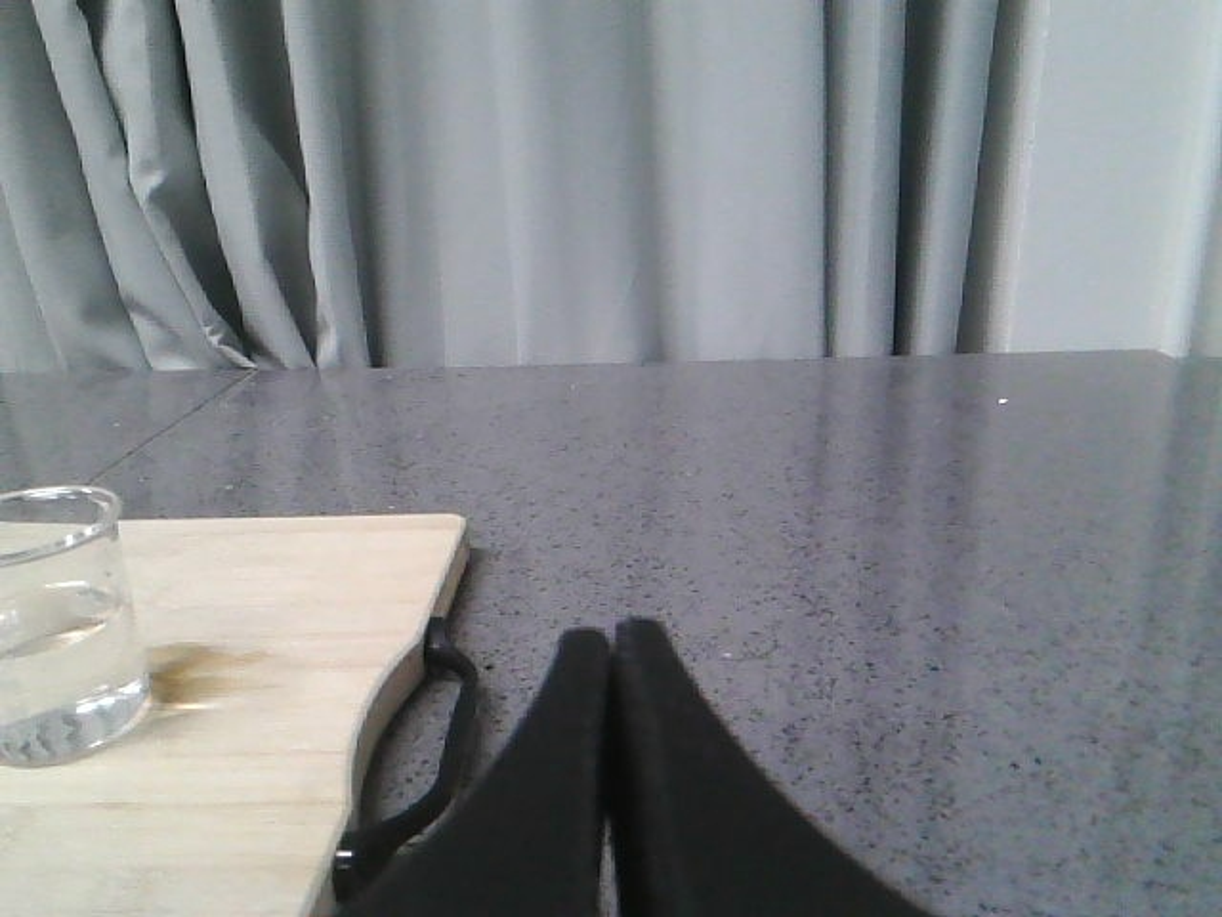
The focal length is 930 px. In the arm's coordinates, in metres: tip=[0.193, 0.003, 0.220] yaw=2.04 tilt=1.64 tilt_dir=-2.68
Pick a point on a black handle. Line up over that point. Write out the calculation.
Black handle: pixel (466, 715)
Going straight down, the gripper lands: below the image
Offset right in the image ≈ -0.050 m
Offset up in the image ≈ 0.135 m
Image right, in the arm's axes = (cos(yaw), sin(yaw)) = (cos(2.04), sin(2.04)) = (-0.452, 0.892)
Image up, in the arm's axes = (-sin(yaw), cos(yaw)) = (-0.892, -0.452)
Move = offset right × image right + offset up × image up = -0.050 × (-0.452, 0.892) + 0.135 × (-0.892, -0.452) = (-0.098, -0.106) m
Goal = tip + move = (0.193, 0.003) + (-0.098, -0.106) = (0.095, -0.103) m
Length of the move = √((-0.098)² + (-0.106)²) = 0.144 m
Lined up before moving (within 0.02 m)? 0.144 ≥ 0.02, so no
